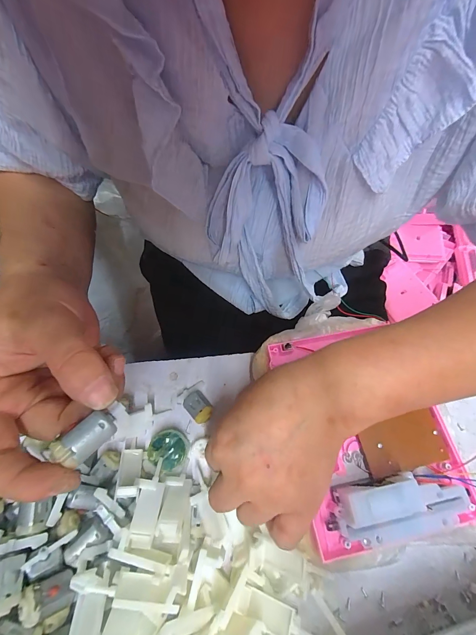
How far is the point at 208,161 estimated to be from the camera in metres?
0.20

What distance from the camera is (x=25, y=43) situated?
0.507 ft

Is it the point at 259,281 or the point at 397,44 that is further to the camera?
the point at 259,281

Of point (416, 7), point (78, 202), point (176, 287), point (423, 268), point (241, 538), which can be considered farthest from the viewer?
point (423, 268)

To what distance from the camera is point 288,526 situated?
0.18 metres

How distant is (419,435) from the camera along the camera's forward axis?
23.5 centimetres

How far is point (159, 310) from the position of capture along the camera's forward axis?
0.47m

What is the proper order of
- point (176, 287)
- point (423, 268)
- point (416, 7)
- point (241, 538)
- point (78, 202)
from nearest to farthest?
point (416, 7), point (241, 538), point (78, 202), point (176, 287), point (423, 268)

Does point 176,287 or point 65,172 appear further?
point 176,287

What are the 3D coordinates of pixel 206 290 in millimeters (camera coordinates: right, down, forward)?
(-53, -45, 470)

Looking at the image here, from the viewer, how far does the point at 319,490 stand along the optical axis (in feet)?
0.58

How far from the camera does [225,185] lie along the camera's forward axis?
20.1cm

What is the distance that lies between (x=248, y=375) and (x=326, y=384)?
0.12 metres

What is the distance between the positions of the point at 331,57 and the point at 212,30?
0.06m

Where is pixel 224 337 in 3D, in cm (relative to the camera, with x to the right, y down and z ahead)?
(-2.2, 3.3, 46.6)

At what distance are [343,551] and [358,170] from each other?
0.878 ft

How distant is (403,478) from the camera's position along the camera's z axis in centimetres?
20.5

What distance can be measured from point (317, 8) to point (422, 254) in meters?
0.78

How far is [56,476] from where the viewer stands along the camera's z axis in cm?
12.0

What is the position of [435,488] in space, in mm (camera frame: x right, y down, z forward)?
(145, 126, 206)

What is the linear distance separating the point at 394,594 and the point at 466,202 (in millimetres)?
305

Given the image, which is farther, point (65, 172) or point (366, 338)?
point (65, 172)

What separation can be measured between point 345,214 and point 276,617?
29.6 cm
